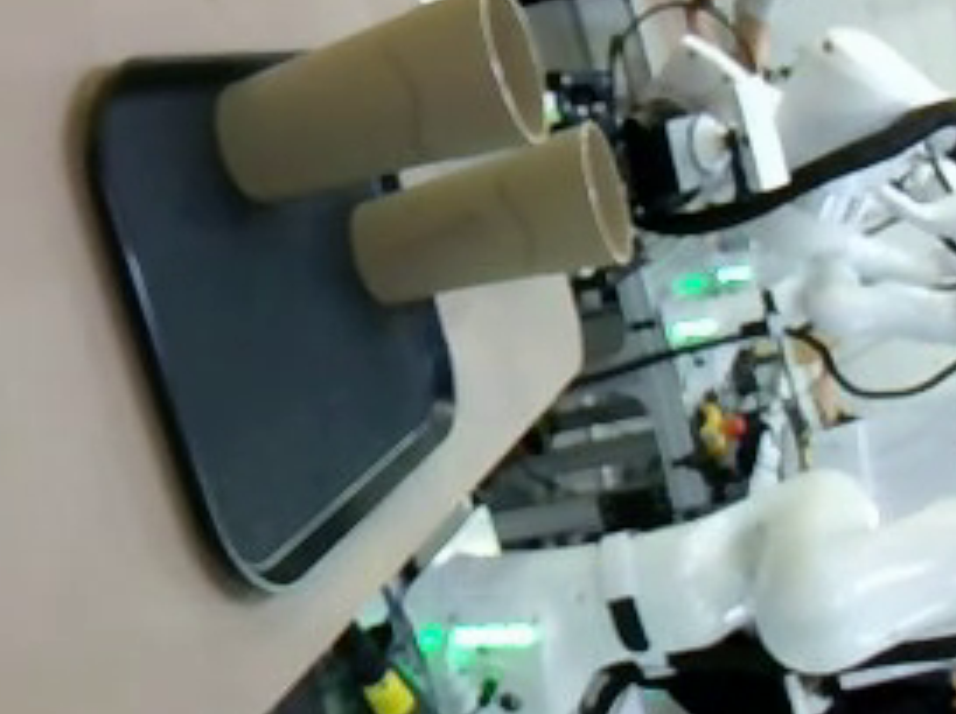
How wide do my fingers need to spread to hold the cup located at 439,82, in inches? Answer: I'd estimate 2.7 inches.
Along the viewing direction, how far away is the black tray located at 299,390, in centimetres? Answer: Roughly 68.0 centimetres from the viewpoint.
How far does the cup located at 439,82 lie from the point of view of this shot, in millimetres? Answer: That's 593 millimetres.
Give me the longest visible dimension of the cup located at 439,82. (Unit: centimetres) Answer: My estimate is 17.0 centimetres.
